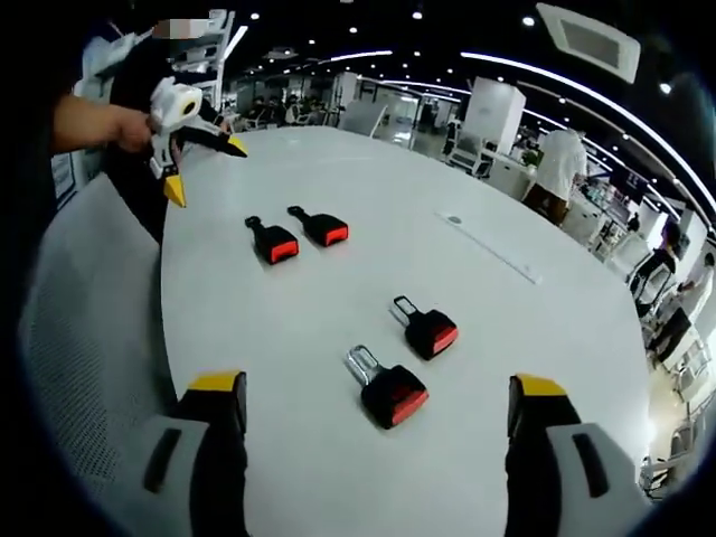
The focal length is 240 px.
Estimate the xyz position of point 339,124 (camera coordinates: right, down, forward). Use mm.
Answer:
(-239, -1304, 1762)

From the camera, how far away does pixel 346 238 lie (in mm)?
390

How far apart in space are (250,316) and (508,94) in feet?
18.93

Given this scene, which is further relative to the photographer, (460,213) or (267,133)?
(267,133)

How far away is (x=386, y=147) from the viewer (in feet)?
3.67

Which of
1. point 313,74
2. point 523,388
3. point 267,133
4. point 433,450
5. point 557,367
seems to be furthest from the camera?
point 313,74

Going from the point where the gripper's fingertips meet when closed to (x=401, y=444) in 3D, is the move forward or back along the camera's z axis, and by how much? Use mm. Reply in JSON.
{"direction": "forward", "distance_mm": 45}

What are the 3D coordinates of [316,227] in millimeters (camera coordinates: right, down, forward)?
(-82, -75, 370)

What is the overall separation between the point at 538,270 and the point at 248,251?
1.939ft

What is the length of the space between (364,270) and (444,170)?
82.6 cm

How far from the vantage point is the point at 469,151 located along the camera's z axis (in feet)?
9.53

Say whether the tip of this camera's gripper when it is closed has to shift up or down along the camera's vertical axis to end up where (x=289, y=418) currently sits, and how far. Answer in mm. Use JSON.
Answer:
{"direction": "down", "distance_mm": 67}

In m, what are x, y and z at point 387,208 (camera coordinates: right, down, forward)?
(0.046, -0.146, 0.513)

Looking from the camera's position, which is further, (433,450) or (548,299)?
(548,299)

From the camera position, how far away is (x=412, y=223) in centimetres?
47.9

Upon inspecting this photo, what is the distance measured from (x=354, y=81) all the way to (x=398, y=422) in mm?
7335

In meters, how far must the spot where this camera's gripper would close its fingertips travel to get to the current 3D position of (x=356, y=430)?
0.10

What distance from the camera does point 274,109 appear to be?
4.18m

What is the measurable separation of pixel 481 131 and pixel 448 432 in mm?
5436

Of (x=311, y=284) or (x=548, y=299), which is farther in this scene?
(x=548, y=299)

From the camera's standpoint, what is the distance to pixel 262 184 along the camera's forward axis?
0.53 m

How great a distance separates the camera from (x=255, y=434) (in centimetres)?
15.5

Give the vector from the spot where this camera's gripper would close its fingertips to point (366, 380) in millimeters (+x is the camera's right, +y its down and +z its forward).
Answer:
(-5, 43, 90)

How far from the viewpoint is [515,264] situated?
43.7 cm

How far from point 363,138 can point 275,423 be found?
1.43 metres

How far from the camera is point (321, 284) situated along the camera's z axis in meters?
0.31

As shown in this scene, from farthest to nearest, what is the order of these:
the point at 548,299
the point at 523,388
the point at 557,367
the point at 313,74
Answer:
the point at 313,74, the point at 548,299, the point at 557,367, the point at 523,388
